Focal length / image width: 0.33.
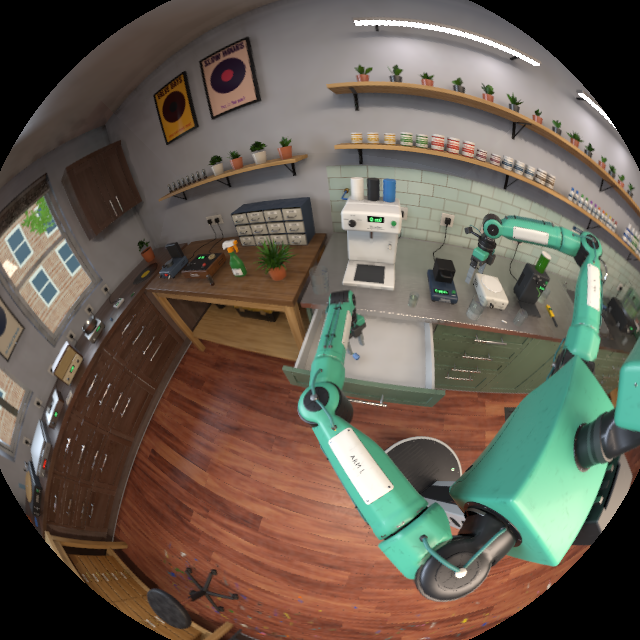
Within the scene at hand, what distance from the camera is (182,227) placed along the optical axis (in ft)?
5.160

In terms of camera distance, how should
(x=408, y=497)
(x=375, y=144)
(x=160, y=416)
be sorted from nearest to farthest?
(x=408, y=497)
(x=375, y=144)
(x=160, y=416)

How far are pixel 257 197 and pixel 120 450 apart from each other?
7.890 feet

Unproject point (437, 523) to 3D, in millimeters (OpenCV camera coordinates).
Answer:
(156, 270, 157)

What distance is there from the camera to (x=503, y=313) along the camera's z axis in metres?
0.745

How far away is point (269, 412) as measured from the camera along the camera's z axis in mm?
1506

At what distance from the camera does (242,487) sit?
112.0 centimetres

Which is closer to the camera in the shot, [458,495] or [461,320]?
[458,495]

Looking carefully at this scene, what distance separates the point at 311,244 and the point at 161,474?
7.355ft

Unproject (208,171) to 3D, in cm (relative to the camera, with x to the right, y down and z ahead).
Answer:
(-79.9, -106.4, 111.6)

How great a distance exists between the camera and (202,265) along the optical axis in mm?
1158

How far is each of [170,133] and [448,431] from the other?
300.7 centimetres

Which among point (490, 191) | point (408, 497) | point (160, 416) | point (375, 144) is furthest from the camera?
point (160, 416)

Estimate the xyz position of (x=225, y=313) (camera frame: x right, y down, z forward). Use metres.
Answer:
(-0.920, -0.063, 1.933)

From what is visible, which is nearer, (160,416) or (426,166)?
(426,166)

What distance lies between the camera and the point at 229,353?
1.913m

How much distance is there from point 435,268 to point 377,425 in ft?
3.647

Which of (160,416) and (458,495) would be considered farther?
(160,416)

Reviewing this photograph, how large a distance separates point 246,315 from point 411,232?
4.872 feet

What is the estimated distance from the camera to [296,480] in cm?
115.2

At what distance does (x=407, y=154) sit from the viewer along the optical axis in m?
0.815

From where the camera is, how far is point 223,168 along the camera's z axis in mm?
1091

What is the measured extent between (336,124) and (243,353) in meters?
1.923
